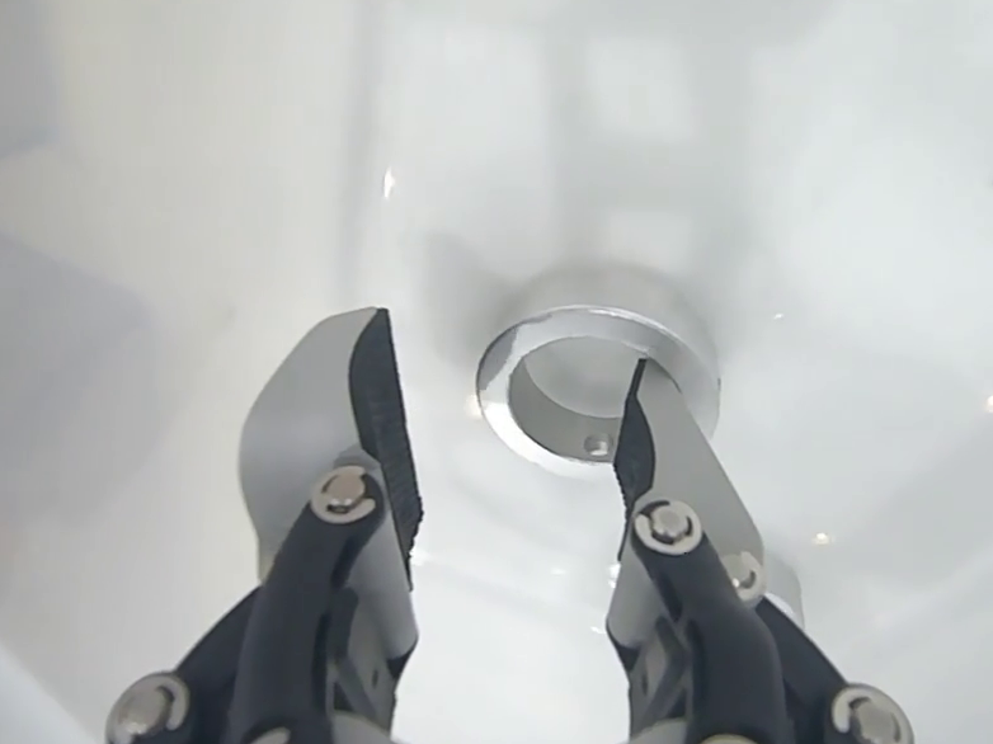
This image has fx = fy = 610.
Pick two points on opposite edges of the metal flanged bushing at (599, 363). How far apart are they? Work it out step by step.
True size: about 5.2 cm
Endpoints: (479, 401), (705, 331)
Size in the image = sqrt((705 - 479)^2 + (401 - 331)^2) = 237 px
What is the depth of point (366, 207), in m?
0.13
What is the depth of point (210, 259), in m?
0.15
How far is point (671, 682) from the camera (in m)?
0.07
